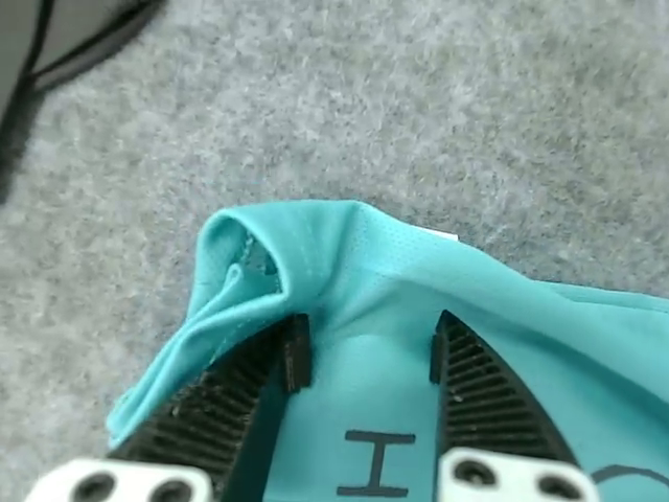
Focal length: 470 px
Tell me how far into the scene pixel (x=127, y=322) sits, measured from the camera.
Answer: About 0.131 m.
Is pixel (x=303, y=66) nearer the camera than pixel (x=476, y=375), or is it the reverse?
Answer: Pixel (x=476, y=375).
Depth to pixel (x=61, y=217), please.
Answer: About 0.127 m.
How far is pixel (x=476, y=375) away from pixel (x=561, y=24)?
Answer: About 0.098 m.
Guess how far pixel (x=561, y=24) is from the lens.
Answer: About 0.130 m.
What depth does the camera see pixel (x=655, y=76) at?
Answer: About 0.134 m.
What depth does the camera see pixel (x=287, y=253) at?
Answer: About 0.115 m.
